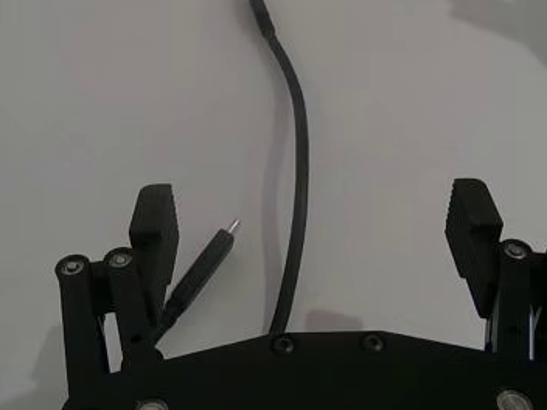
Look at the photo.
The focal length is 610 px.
Looking through the camera, the point at (261, 95) is about 11.8 inches away.
From the viewpoint of this photo, the point at (468, 10) is 12.6 inches away.
The image puts the point at (247, 274) at a depth of 9.8 inches.
The distance between the camera and the point at (73, 44) comes out to 12.9 inches.
